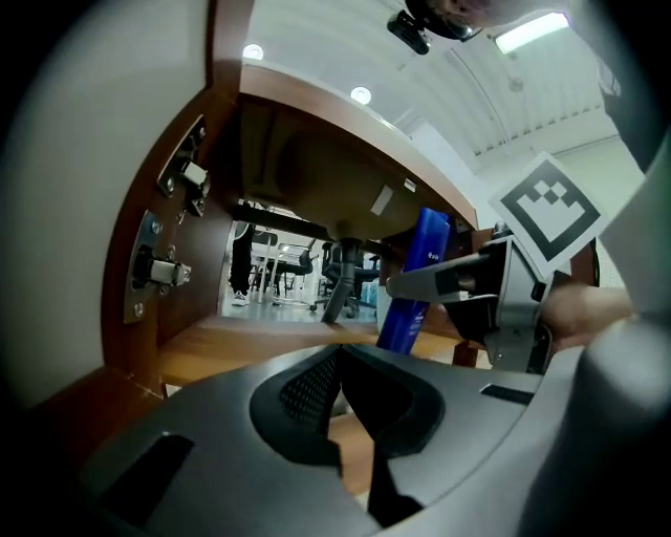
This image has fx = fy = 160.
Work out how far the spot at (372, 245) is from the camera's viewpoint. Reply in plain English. Seen from the camera, the spot at (372, 245) lies at a depth of 61.8 cm.
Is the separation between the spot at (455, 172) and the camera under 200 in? yep
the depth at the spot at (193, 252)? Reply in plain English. From where the picture was taken, the spot at (193, 252) is about 18.1 cm away.
